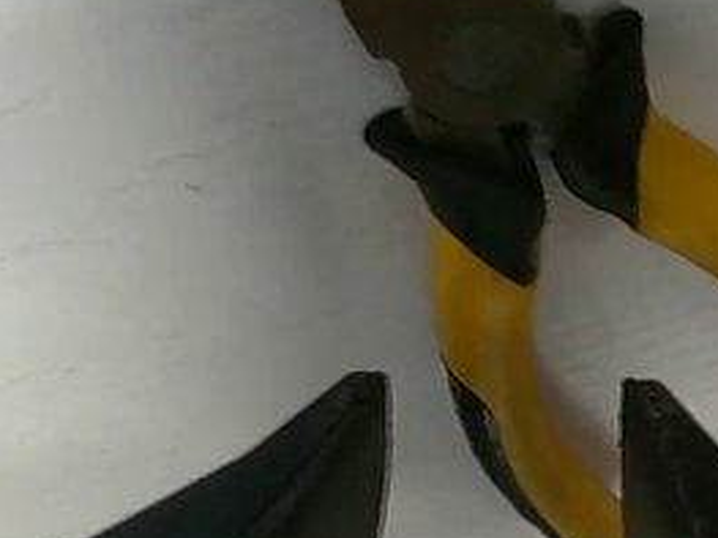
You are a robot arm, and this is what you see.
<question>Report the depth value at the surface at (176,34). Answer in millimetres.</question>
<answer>128</answer>
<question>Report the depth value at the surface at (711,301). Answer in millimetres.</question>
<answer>153</answer>
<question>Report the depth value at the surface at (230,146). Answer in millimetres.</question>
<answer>139</answer>
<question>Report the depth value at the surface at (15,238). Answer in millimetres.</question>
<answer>150</answer>
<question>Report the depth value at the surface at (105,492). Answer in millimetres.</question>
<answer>188</answer>
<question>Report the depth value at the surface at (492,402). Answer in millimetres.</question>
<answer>151</answer>
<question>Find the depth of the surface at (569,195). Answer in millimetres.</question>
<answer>141</answer>
